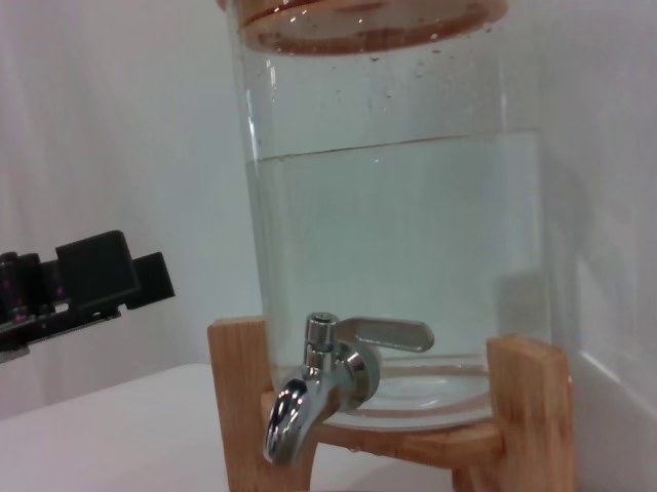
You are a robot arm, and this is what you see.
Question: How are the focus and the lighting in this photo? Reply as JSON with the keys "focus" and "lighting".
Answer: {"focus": "slightly soft", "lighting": "indoor, fairly even"}

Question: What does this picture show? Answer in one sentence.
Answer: It shows a clear drink dispenser with a metal tap on a wooden stand, with a black robot gripper at the left edge.

Question: Which is farther from the spot the photo was taken from, the jar at x=390, y=205 or point x=189, y=36?
Answer: point x=189, y=36

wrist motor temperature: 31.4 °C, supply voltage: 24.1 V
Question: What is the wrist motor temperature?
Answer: The wrist motor temperature is 31.4 °C.

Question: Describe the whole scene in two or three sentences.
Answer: A clear drink dispenser, partly filled with a clear liquid, sits on a wooden stand on a white surface. A shiny metal tap with a lever handle is fitted near its base. Pale walls are behind it, and a black gripper reaches in from the left.

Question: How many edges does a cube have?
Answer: A cube has 12 edges.

